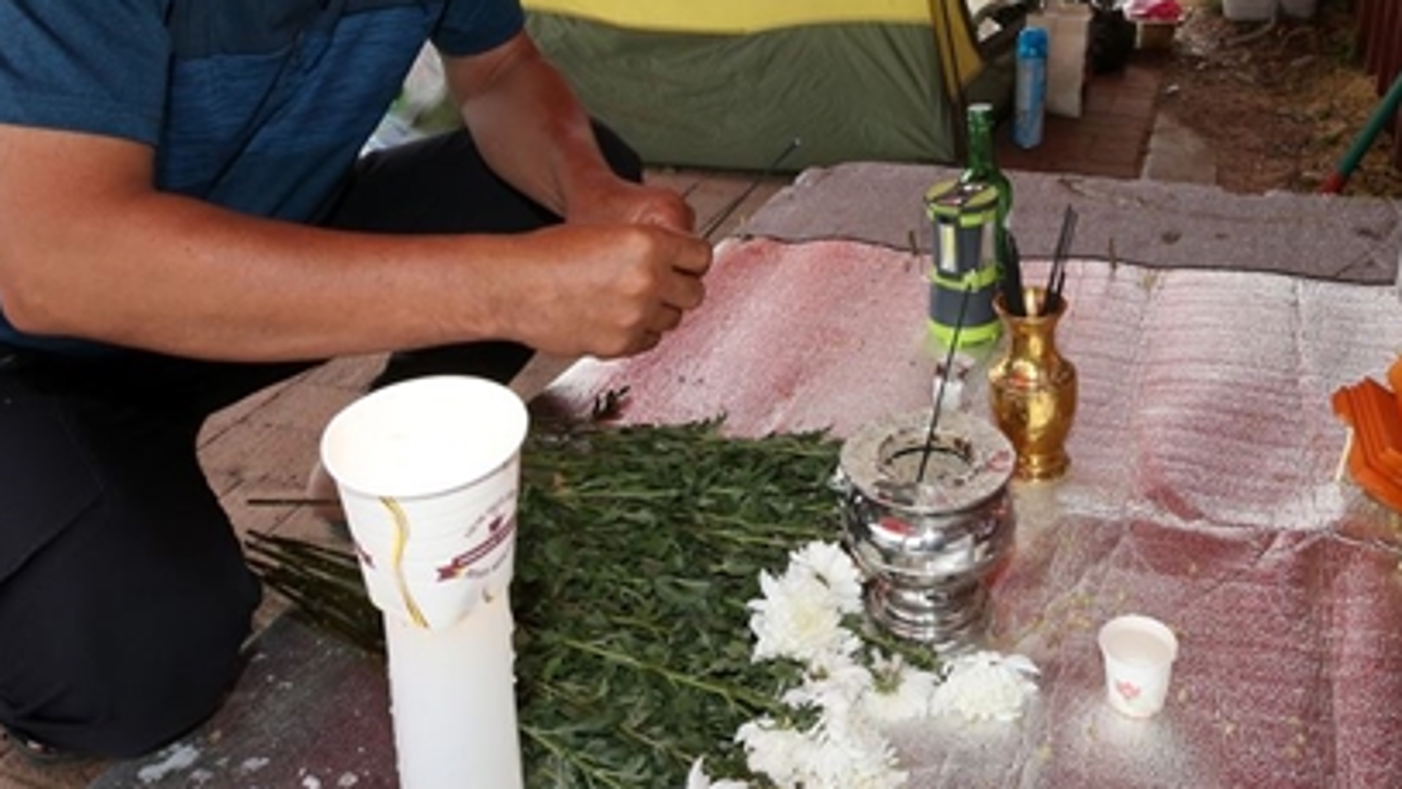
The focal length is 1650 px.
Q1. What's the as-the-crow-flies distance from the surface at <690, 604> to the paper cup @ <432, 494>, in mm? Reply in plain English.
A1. The 3D distance between the surface at <690, 604> and the paper cup @ <432, 494> comes to 538mm.

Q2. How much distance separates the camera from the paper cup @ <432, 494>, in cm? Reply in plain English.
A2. Seen from the camera, the paper cup @ <432, 494> lies at a depth of 69.3cm.

